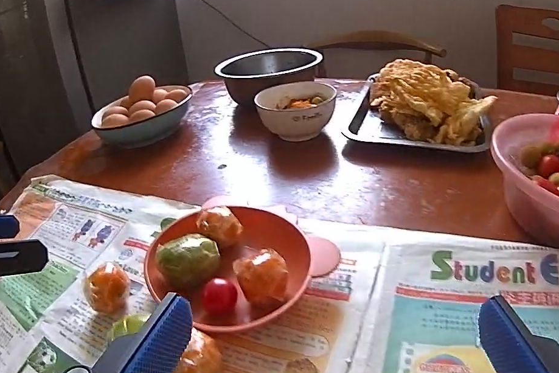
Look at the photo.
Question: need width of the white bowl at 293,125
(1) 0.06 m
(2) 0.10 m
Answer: (2)

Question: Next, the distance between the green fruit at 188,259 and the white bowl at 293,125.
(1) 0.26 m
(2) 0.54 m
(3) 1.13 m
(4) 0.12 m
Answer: (1)

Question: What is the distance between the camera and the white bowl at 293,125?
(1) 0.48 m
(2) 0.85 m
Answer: (1)

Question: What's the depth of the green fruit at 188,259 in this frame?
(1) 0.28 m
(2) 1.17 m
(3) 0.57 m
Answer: (1)

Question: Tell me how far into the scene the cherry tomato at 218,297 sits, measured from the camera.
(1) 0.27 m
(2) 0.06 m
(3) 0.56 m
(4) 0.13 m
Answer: (1)

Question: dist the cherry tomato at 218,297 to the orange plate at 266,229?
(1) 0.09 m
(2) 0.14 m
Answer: (1)

